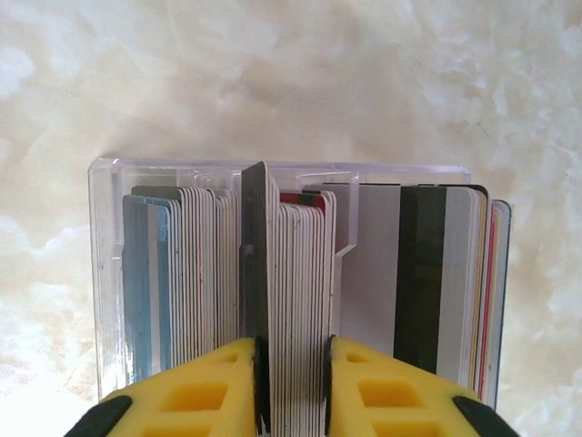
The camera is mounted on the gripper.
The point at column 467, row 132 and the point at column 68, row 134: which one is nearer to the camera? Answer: The point at column 68, row 134
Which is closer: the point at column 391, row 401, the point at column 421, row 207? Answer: The point at column 391, row 401
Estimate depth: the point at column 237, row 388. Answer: 66 mm
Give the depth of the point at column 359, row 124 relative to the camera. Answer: 161 mm
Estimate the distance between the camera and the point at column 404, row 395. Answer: 69 mm
